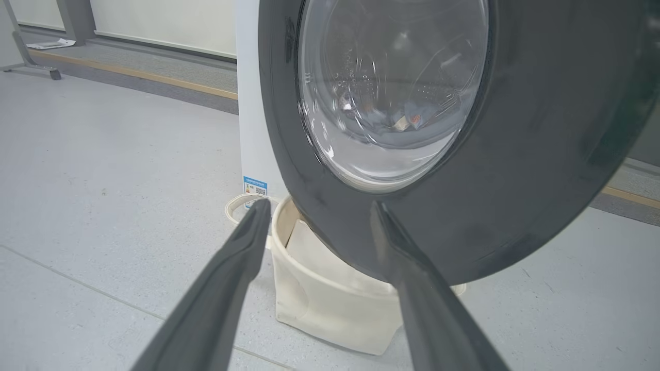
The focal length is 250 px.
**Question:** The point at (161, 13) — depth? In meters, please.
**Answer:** 1.218

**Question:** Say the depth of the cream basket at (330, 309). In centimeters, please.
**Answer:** 39.9

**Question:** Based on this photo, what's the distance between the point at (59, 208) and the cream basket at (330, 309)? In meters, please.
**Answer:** 0.765

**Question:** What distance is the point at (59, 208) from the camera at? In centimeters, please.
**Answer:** 63.1

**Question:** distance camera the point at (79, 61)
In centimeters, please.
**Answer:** 119.6

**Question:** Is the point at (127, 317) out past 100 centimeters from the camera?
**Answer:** No.

